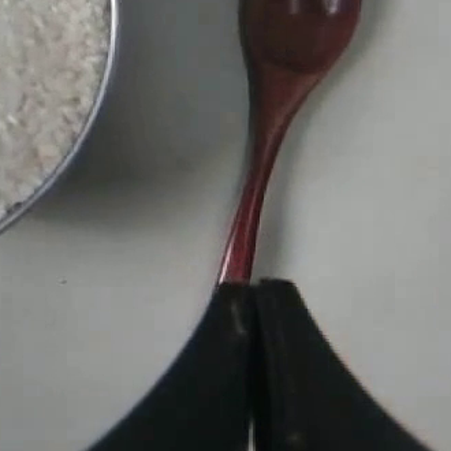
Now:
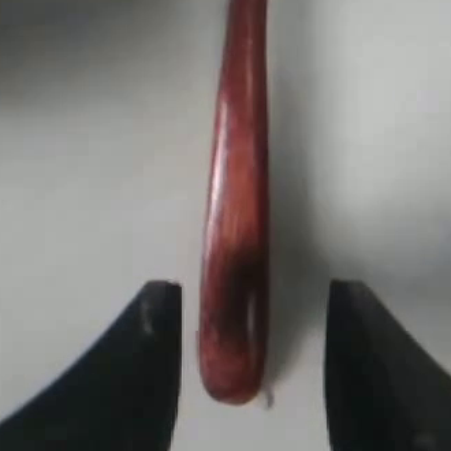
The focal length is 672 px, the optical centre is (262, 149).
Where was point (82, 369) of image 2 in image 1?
on the gripper
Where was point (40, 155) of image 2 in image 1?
[110, 259]
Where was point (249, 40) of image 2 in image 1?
[250, 214]
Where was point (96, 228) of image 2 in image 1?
[134, 310]
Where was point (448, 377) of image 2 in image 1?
on the gripper
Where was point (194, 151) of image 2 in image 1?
[204, 272]
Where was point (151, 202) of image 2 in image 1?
[171, 300]
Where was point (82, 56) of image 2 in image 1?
[148, 204]
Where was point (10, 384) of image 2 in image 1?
[61, 400]
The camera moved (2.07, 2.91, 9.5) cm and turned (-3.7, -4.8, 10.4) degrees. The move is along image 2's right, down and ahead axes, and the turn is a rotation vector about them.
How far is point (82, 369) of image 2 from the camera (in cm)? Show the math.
Same point in image 1: it moves with the camera, so can't triangulate
Depth by eye ~ 8.5 cm
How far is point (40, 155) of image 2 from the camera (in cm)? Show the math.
Same point in image 1: (110, 259)
Lens distortion: small
Without the rotation = (110, 259) rotated by (3.7, 4.8, -10.4) degrees = (187, 234)
Shift in x = 187 - 40 = 147 px
Pixels from centre = 187 - 262 = -75 px
Depth = (focal length * move right - pixels from centre * move ahead) / shift = (672 * 2.07 - (-75) * 9.5) / 147 = (1391.04 - (-712.5)) / 147 = 2103.54 / 147 = 14.3 cm
